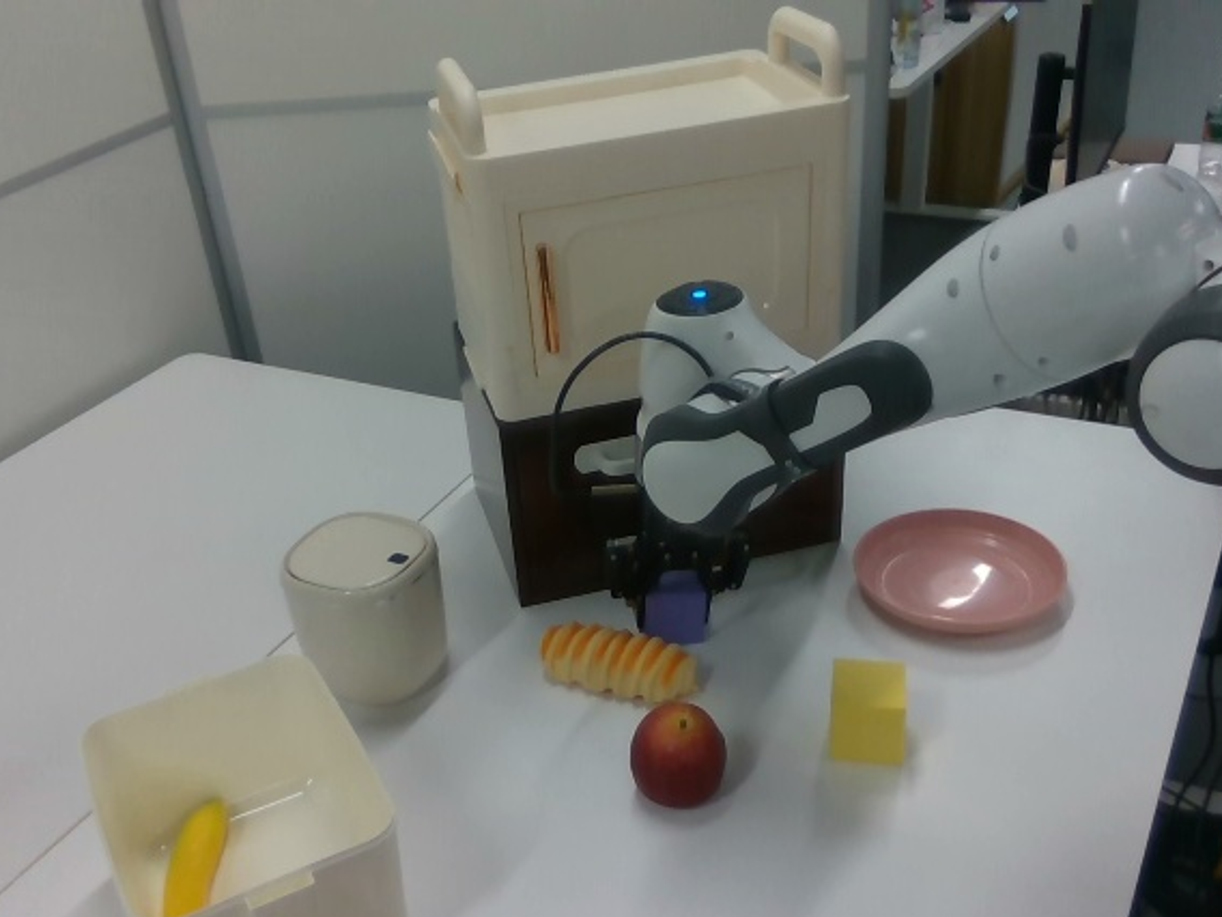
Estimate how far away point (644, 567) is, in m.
1.214
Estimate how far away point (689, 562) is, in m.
1.197
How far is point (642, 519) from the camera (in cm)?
116.3
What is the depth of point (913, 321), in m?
0.818
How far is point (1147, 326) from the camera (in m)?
0.740
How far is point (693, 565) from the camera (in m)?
1.189
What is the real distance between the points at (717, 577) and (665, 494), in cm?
28.4
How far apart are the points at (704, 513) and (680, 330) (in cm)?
15.3
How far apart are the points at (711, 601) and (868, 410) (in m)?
0.430
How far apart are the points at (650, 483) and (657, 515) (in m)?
0.167
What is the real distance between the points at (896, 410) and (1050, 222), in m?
0.144
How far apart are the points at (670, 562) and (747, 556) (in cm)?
7.4
